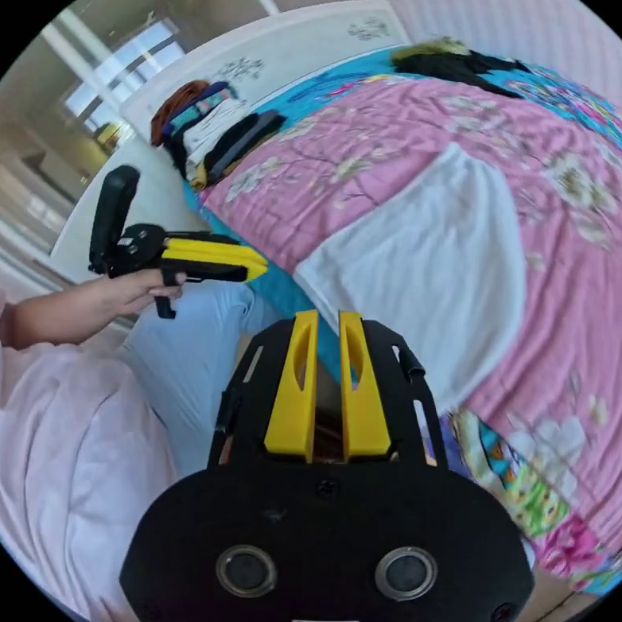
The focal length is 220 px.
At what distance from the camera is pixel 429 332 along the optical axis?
238 millimetres

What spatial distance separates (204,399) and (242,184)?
56.8cm

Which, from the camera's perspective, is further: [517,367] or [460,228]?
[460,228]

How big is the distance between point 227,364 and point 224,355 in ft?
0.058

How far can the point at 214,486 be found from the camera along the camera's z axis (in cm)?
4.3

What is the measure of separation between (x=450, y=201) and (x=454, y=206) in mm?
12

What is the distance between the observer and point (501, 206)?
0.241 meters

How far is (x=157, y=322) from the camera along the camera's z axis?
0.383 m

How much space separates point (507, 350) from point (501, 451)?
0.388 ft

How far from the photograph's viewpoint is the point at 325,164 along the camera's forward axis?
444 millimetres

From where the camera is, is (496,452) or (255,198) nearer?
(496,452)

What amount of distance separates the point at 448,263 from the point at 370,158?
0.297 meters

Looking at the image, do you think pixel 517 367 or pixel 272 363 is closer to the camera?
pixel 272 363

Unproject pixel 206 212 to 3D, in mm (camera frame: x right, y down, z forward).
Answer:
(-380, -349, 715)

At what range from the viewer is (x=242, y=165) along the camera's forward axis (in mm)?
636

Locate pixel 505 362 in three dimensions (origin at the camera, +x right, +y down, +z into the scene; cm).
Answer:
(21.4, 5.7, 18.5)

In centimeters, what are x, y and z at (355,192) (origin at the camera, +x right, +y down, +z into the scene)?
(7.7, -21.4, 36.7)

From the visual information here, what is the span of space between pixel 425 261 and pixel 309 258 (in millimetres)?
181

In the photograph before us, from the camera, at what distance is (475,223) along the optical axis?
255 mm

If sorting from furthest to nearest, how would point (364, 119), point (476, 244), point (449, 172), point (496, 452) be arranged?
point (364, 119) → point (449, 172) → point (476, 244) → point (496, 452)

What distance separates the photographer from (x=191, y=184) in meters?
0.743

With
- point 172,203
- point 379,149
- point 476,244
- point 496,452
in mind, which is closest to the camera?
point 496,452

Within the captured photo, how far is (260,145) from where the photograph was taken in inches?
27.12
